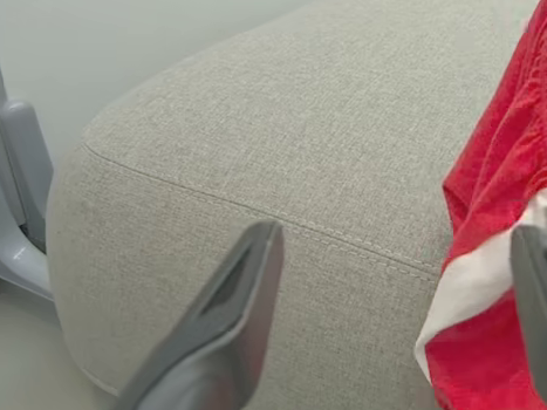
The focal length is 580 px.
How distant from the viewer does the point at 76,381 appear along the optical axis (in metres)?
0.66

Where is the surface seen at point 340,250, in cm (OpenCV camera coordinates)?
(4.2, 2.7, 34.7)

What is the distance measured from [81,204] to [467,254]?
0.30 m

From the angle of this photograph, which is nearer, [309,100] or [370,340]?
[370,340]

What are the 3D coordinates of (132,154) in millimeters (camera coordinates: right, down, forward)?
(-97, -36, 428)

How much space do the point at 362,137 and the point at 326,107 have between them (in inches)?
1.91

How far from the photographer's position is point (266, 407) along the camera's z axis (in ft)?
1.33

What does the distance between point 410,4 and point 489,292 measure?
491 mm

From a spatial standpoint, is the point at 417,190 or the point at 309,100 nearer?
the point at 417,190

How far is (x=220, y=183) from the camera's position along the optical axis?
39.2cm

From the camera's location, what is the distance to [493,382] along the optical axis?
24.8 cm

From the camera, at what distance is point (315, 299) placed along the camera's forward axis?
13.81 inches

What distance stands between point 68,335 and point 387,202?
0.31 meters

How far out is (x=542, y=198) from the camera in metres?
0.19

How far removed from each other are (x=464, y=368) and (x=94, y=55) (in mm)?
663

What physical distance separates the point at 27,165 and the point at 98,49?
0.17m

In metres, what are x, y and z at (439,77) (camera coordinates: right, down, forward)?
(0.140, -0.108, 0.465)

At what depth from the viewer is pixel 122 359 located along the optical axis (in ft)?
1.55

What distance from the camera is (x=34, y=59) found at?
2.314 feet

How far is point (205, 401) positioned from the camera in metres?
0.07
